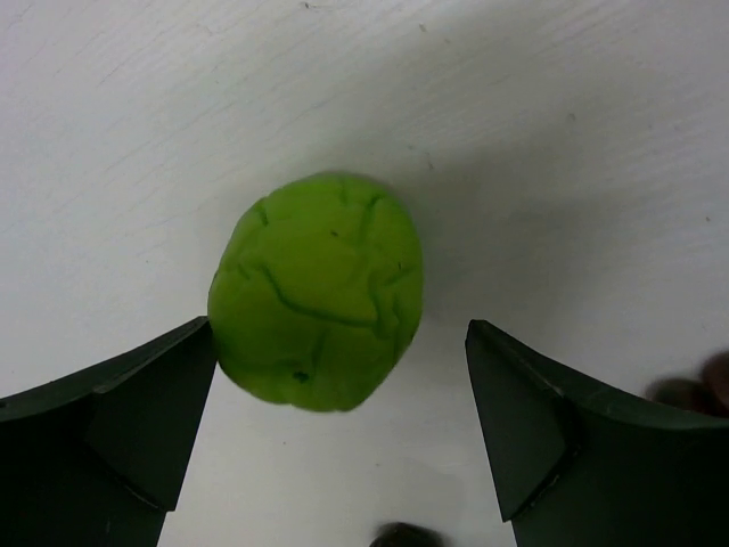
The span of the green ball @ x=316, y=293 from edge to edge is 6.3 centimeters.
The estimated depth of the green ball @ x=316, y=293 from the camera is 12.1 centimeters.
